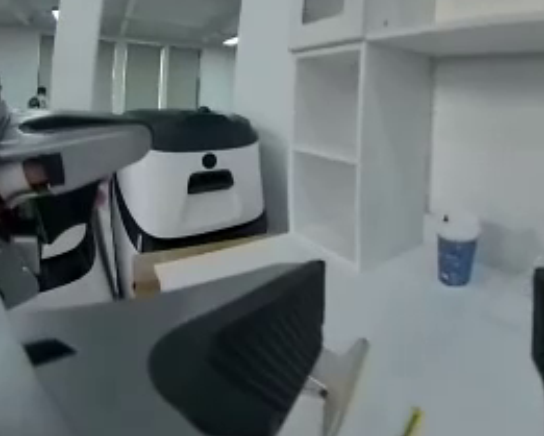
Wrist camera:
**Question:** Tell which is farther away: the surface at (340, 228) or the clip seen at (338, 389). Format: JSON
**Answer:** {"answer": "surface at (340, 228)"}

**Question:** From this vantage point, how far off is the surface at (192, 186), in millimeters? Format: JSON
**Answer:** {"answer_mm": 1189}

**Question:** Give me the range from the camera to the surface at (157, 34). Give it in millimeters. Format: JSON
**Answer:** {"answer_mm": 5469}

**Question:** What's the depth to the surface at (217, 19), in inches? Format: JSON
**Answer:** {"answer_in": 182.8}

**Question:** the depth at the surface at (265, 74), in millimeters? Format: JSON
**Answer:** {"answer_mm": 1489}

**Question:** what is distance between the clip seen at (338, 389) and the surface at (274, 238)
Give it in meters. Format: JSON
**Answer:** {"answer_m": 0.541}

